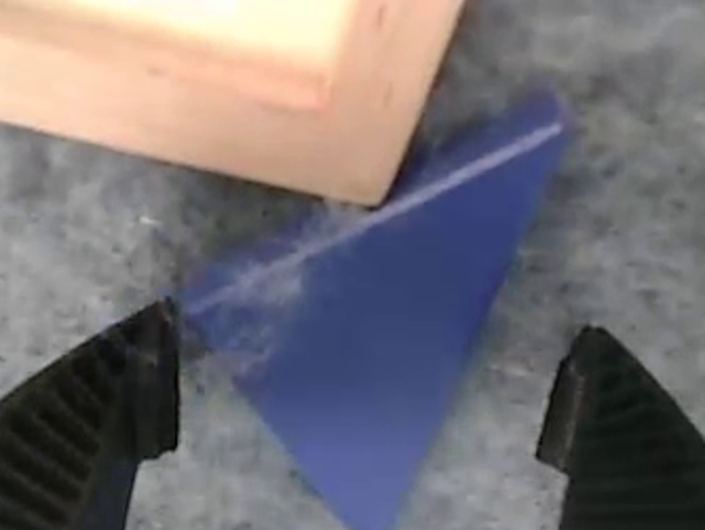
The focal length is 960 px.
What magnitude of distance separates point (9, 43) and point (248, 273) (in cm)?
3.8

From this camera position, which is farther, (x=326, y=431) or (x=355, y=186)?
(x=326, y=431)

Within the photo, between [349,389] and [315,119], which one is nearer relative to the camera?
[315,119]

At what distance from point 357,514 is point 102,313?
45mm

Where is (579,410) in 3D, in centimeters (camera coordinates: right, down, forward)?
(2.4, 1.5, 11.0)

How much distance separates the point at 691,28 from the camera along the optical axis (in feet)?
0.341

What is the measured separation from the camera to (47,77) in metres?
0.093

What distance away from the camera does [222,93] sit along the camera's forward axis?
9.5 cm

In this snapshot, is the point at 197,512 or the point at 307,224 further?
the point at 197,512

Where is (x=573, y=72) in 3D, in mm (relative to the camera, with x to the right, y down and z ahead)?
(24, -21, 106)

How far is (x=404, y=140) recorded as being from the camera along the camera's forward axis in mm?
99

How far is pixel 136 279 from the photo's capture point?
11.6cm

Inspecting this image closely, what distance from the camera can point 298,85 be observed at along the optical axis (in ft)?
0.322

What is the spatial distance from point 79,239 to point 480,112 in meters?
0.049

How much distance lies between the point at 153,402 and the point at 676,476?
5.5 cm

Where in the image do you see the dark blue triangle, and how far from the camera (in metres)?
(389, 281), 0.112 metres

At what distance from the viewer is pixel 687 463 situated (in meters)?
0.101

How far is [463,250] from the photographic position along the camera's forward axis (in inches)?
4.34
